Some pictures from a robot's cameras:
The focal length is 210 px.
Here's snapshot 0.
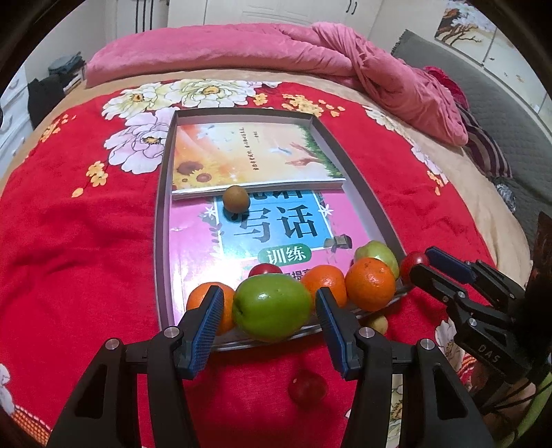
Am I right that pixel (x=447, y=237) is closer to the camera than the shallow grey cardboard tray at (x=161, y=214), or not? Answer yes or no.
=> No.
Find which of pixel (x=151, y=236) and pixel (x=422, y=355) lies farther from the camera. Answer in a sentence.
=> It would be pixel (x=151, y=236).
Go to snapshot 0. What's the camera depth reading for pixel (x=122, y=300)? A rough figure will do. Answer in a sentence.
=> I'd estimate 14 cm.
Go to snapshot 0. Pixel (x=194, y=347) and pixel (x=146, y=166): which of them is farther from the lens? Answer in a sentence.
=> That's pixel (x=146, y=166).
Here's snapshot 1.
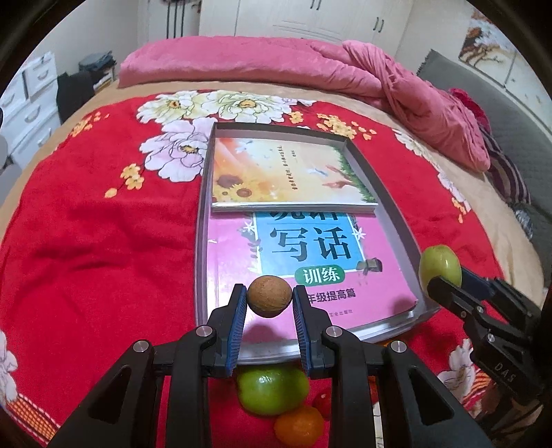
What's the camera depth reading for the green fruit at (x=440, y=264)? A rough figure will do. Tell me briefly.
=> 12 cm or so.
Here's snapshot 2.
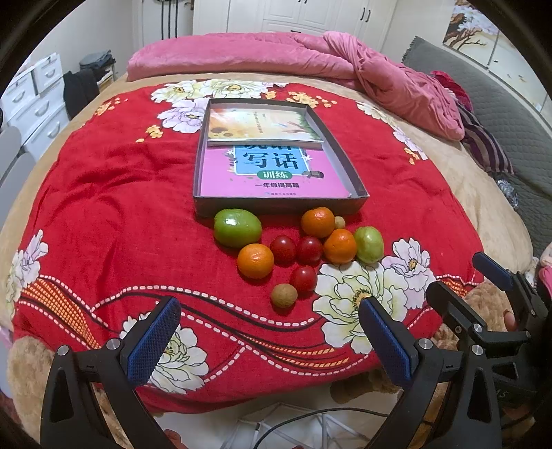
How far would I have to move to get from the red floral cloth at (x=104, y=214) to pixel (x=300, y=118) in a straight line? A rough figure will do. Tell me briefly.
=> 41 cm or so.
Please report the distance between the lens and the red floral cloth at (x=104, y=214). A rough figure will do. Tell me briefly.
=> Roughly 22 cm.
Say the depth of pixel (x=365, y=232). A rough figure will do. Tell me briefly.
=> Looks like 24 cm.
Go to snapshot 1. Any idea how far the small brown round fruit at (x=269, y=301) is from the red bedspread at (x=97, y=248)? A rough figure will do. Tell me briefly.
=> Close to 19 cm.
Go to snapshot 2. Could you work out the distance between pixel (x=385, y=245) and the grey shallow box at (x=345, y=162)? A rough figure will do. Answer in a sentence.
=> It comes to 14 cm.
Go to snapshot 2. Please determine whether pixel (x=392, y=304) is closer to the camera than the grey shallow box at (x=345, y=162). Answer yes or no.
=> Yes.
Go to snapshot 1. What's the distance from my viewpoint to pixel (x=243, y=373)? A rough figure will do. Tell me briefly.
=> About 12 cm.
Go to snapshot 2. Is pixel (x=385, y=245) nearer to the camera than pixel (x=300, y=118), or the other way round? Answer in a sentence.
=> That would be pixel (x=385, y=245).
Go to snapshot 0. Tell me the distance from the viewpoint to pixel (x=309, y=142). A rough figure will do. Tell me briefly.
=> Approximately 29 cm.
